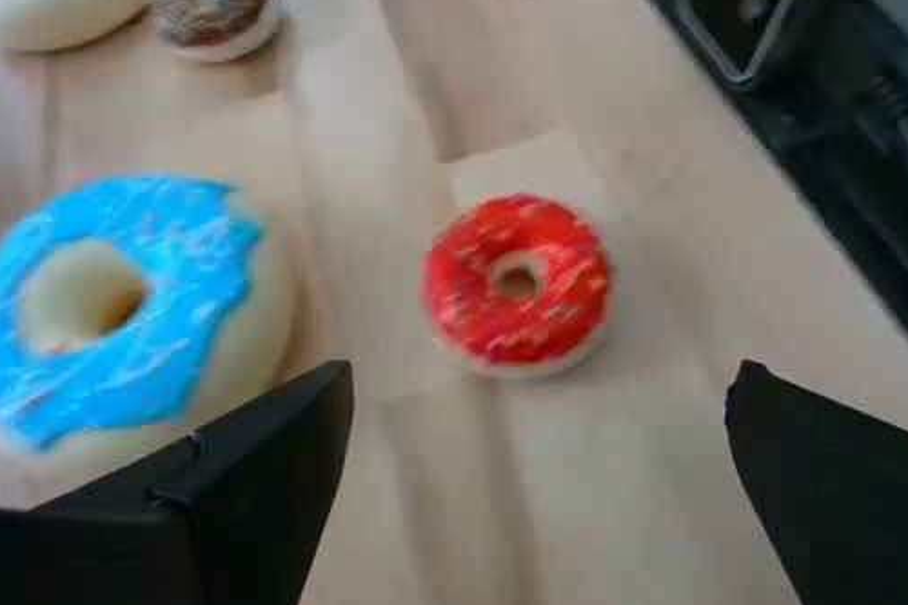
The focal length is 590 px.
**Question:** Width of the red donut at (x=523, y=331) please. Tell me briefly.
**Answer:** I'd put it at 4.6 centimetres.

